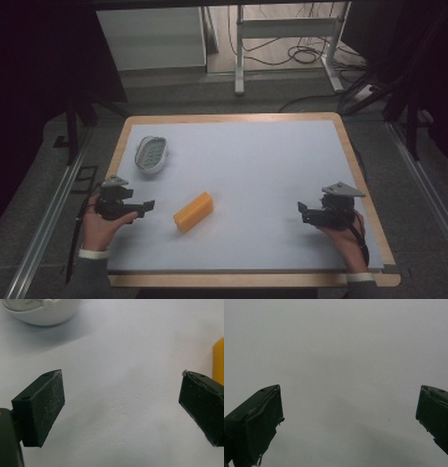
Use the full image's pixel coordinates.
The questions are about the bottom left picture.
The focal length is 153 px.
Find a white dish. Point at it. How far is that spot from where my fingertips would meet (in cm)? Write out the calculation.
Where the fingertips would meet: pixel (119, 375), depth ≈ 10.8 cm
White dish: pixel (42, 312), depth ≈ 14.0 cm
Forward = object depth − fingertip depth = 14.0 − 10.8 = 3.2 cm
Right of the fingertips ≈ -6.9 cm
Down from the fingertips ≈ -6.1 cm
Total distance = √(forward² + right² + down²) = √(3.2² + (-6.9)² + (-6.1)²) = 9.7 cm
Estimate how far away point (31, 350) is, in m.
0.165
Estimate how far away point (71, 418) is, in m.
0.138
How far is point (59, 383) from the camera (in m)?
0.096
